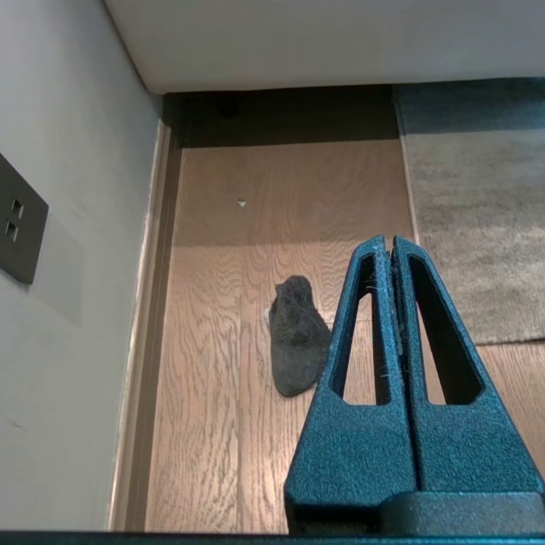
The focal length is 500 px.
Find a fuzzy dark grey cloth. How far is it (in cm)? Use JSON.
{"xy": [300, 334], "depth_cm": 67.5}
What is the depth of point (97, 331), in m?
0.559
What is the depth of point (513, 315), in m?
0.747
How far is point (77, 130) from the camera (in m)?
0.532
